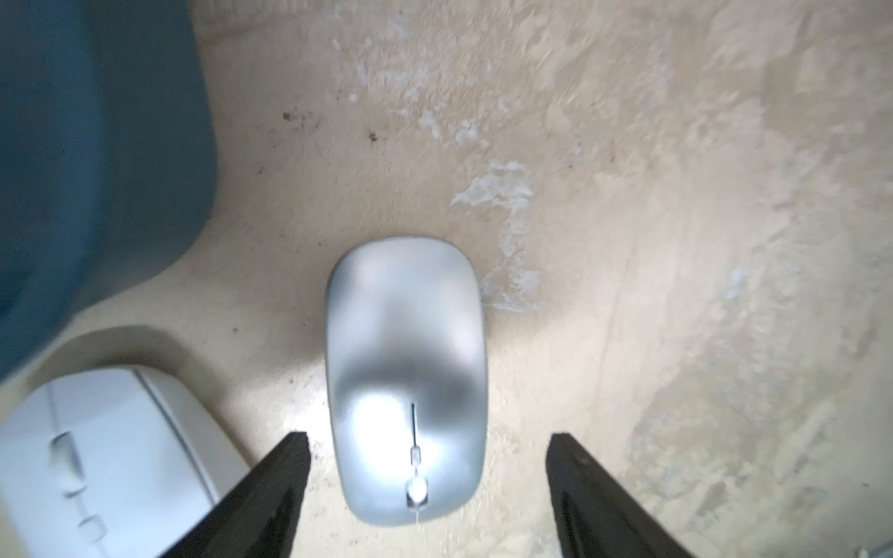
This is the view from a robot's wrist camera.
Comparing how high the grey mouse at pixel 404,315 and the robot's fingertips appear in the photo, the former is higher.
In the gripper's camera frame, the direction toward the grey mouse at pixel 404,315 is up.
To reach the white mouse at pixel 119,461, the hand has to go left.
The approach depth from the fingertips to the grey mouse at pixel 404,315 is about 1.0 inches.
